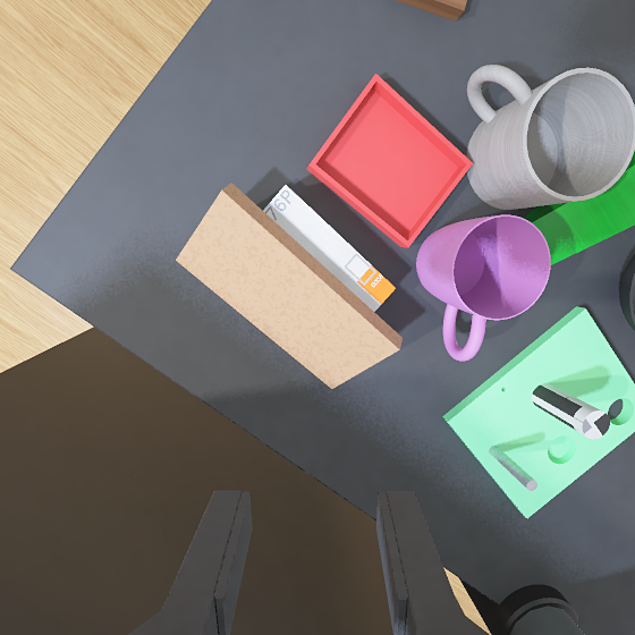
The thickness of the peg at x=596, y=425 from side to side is 2.4cm.
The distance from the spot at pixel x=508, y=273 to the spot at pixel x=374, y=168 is 13.9cm.
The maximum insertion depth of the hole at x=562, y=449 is 0.8cm.
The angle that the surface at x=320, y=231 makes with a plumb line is 90°.
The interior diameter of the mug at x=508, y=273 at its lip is 7.0cm.
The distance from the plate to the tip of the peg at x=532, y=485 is 5.7cm.
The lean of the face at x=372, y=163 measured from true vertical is 90°.
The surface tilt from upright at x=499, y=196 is 0°.
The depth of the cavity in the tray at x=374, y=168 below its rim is 1.5cm.
